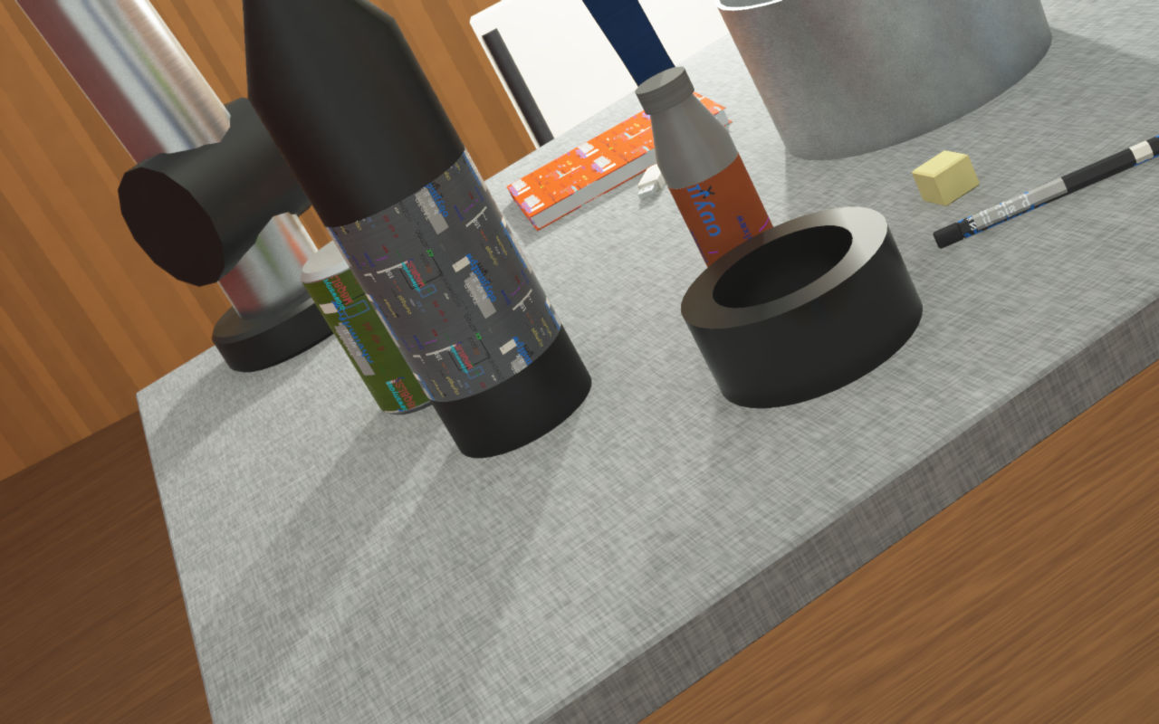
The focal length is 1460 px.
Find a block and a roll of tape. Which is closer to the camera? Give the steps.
Block: pixel (945, 177), depth ≈ 82.0 cm
Roll of tape: pixel (809, 321), depth ≈ 68.8 cm
Compare the depths: 68.8 < 82.0
Closer: roll of tape
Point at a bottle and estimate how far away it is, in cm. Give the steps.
Position in the image: (701, 166)
Edge pixels: (656, 74), (739, 243)
Apparent size = sqrt((739 - 656)^2 + (243 - 74)^2) = 188 px
Physical size ≈ 10.3 cm
Distance = focal length * physical size / apparent size = 1460 * 10.3 / 188 = 80.0 cm
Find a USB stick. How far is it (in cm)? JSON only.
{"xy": [650, 182], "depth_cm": 109.2}
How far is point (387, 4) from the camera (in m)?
4.135
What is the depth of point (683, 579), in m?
0.624
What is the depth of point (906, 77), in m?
0.921
